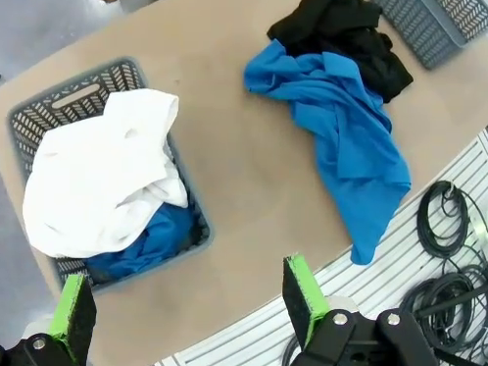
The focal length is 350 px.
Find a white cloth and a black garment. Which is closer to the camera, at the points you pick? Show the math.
White cloth: at (104, 174), depth ≈ 42.4 cm
Black garment: at (333, 21), depth ≈ 55.5 cm
Depths: 42.4 < 55.5
Closer to the camera: white cloth
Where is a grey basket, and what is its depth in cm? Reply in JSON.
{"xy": [417, 9], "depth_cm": 56.4}
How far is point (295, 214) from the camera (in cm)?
58.0
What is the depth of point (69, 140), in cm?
48.0
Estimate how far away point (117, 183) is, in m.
0.422
